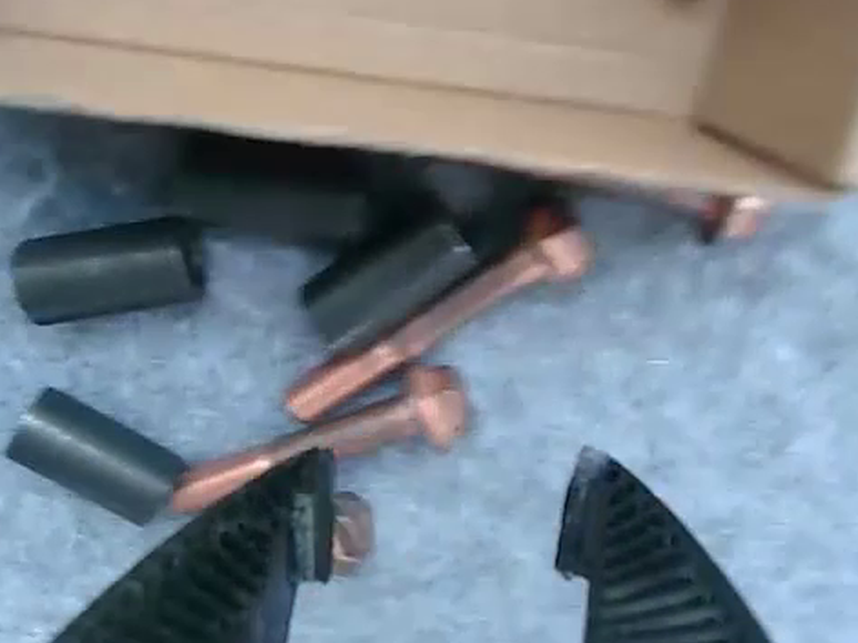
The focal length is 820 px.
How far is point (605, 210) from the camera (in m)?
0.17
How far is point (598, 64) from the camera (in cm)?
15.5
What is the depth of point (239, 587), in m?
0.10
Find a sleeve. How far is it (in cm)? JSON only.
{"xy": [95, 458], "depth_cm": 17.7}
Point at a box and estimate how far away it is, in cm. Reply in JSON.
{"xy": [343, 101], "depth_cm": 13.4}
